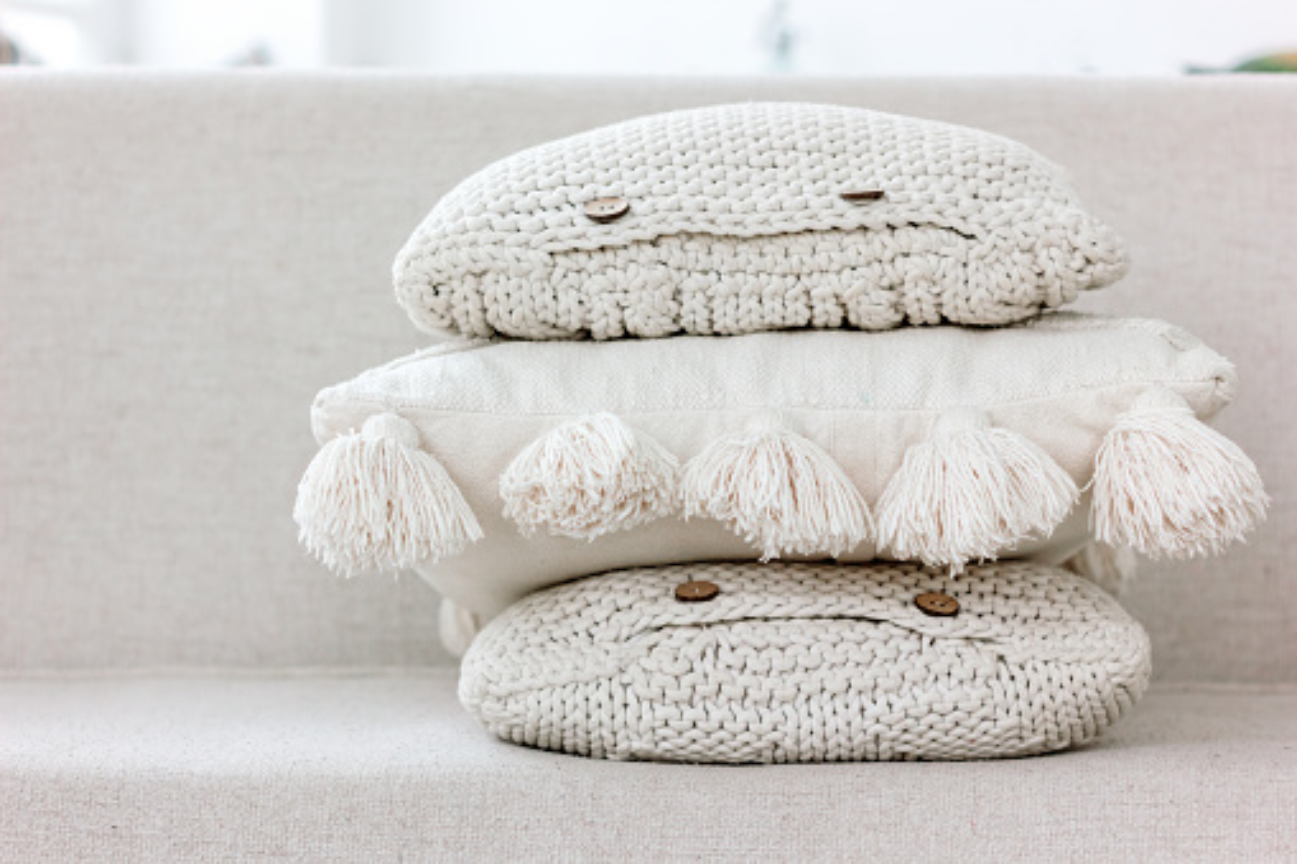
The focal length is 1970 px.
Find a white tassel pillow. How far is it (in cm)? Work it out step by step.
Pixel: (778, 452)
Edges: (304, 482), (1221, 437)
Span in the image = sqrt((1221 - 304)^2 + (482 - 437)^2) = 918 px
Actual span ≈ 49.5 cm
Distance from the camera = focal length * actual span / span in the image = 1970 * 49.5 / 918 = 106.2 cm
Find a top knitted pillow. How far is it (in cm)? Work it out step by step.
Pixel: (752, 230)
Edges: (401, 251), (1104, 225)
Span in the image = sqrt((1104 - 401)^2 + (251 - 225)^2) = 703 px
Actual span ≈ 39.7 cm
Distance from the camera = focal length * actual span / span in the image = 1970 * 39.7 / 703 = 111.3 cm
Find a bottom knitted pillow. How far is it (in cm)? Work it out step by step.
Pixel: (806, 663)
Edges: (465, 669), (1147, 658)
Span in the image = sqrt((1147 - 465)^2 + (669 - 658)^2) = 682 px
Actual span ≈ 36.8 cm
Distance from the camera = focal length * actual span / span in the image = 1970 * 36.8 / 682 = 106.3 cm
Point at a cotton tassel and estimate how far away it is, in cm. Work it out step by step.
Pixel: (972, 493)
Edges: (880, 518), (1061, 470)
Span in the image = sqrt((1061 - 880)^2 + (518 - 470)^2) = 187 px
Actual span ≈ 9.7 cm
Distance from the camera = focal length * actual span / span in the image = 1970 * 9.7 / 187 = 102.2 cm
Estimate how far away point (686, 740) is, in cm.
103.9
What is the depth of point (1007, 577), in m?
1.098
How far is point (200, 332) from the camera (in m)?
1.385
